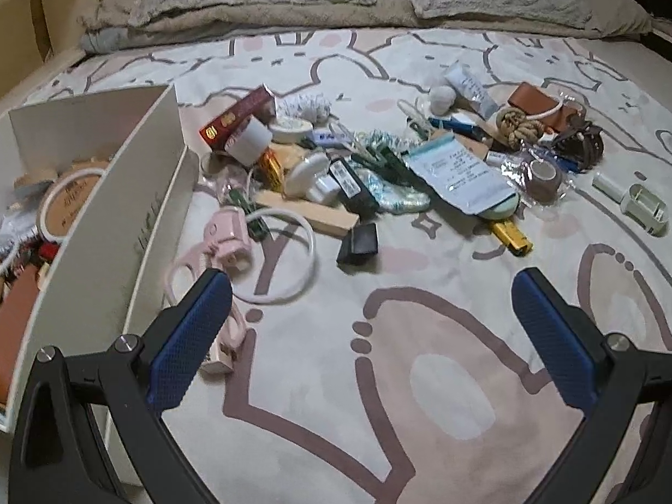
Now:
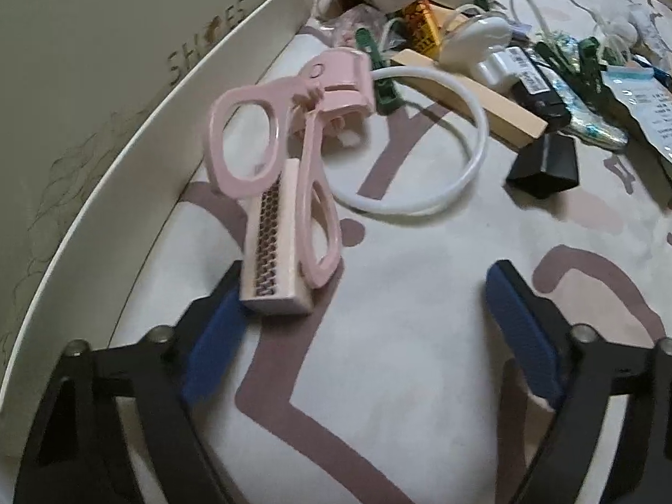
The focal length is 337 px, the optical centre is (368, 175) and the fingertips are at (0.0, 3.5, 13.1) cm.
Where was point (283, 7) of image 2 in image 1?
[181, 180]
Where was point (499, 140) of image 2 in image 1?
[331, 235]
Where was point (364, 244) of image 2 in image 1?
[263, 319]
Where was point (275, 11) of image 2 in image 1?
[177, 187]
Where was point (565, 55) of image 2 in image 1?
[376, 153]
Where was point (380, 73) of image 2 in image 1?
[250, 217]
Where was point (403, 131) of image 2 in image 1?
[272, 250]
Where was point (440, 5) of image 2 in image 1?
[282, 144]
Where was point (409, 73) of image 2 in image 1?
[266, 213]
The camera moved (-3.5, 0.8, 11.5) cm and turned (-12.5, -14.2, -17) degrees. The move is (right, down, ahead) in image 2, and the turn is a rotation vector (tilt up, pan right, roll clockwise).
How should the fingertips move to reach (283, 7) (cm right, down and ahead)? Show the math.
Same point in image 1: (181, 180)
Lens distortion: too large to triangulate
Estimated depth ≈ 19.0 cm
Right of the camera ≈ -5.4 cm
Down from the camera ≈ -10.7 cm
Offset = (right, down, depth) − fingertips = (-5.4, -10.7, 19.0) − (0.0, 3.5, 13.1) = (-5.4, -14.2, 5.9) cm
Between the fingers? no
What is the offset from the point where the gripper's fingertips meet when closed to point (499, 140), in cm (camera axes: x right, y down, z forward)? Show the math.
Same point in image 1: (331, 235)
Lens distortion: too large to triangulate
Estimated depth ≈ 16.7 cm
Right of the camera ≈ 6.9 cm
Down from the camera ≈ -1.9 cm
Offset = (right, down, depth) − fingertips = (6.9, -1.9, 16.7) − (0.0, 3.5, 13.1) = (6.9, -5.4, 3.6) cm
Between the fingers? no
